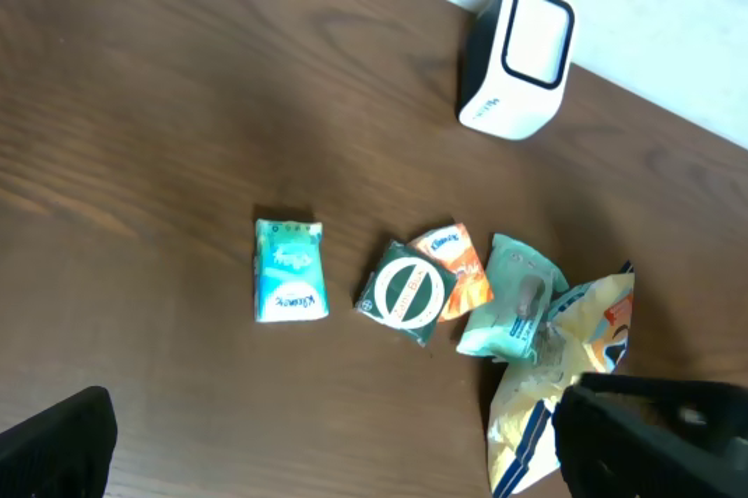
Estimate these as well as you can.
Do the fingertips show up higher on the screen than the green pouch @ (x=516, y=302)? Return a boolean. False.
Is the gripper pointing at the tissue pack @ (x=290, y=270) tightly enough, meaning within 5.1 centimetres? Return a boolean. false
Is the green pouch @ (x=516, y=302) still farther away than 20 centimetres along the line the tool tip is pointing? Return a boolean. true
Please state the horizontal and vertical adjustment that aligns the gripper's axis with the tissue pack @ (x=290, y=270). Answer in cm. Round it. In the gripper frame, pointing the fingers straight at the tissue pack @ (x=290, y=270) calls for a shift of 3 centimetres to the left and 9 centimetres down.
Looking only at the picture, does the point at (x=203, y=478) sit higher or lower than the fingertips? The point at (x=203, y=478) is lower in the picture.
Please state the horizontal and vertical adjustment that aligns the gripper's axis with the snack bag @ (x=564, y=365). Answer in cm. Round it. The alignment correction needed for the snack bag @ (x=564, y=365) in the tool frame is 19 centimetres to the right and 17 centimetres down.
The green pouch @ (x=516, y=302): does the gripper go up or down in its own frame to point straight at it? In the tool frame, pointing straight at the green pouch @ (x=516, y=302) requires the gripper to move down.
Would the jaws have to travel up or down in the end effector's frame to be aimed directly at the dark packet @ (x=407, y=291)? In the gripper frame, pointing straight at the dark packet @ (x=407, y=291) requires the gripper to move down.
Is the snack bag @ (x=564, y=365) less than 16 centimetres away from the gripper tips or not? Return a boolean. false
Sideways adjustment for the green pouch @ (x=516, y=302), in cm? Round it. About 16 centimetres to the right.
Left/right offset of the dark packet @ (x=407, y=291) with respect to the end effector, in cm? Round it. Close to 6 centimetres to the right.
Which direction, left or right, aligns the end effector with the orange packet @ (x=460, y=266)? My answer: right.
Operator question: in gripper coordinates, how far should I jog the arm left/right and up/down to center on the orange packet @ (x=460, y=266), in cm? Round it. It's 11 centimetres to the right and 11 centimetres down in the gripper's frame.
